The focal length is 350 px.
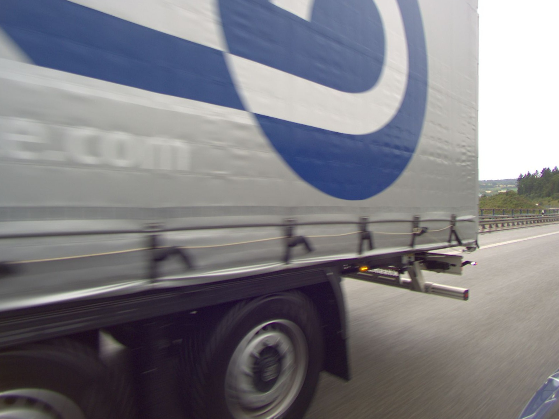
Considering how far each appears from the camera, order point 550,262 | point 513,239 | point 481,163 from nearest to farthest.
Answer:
point 481,163
point 550,262
point 513,239

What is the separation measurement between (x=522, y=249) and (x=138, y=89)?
14127mm

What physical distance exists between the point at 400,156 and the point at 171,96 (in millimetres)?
1902

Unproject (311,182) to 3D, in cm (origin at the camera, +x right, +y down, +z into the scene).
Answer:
(20, -16, 218)

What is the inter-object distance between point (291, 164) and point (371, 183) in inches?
32.3

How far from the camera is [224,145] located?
1.65 m

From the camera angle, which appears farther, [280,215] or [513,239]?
[513,239]

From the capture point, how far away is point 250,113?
1.74m

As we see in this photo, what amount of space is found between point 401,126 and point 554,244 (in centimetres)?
1483

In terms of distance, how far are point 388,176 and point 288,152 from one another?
1048mm

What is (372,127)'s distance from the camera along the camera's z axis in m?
2.60

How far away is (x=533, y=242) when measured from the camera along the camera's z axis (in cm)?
1450

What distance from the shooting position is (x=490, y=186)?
3840mm

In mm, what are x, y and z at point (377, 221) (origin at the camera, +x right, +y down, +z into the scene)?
(730, 83, 2594)

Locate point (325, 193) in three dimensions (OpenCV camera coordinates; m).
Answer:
(0.27, -0.09, 2.06)

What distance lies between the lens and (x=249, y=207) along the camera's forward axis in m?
2.03

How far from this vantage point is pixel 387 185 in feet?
8.93

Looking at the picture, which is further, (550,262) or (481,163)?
(550,262)

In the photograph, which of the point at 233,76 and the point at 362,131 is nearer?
the point at 233,76

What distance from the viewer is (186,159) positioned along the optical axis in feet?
5.42

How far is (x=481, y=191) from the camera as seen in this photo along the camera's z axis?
3887 millimetres

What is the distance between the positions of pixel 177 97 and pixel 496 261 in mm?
10304

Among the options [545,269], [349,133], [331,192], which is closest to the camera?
[331,192]
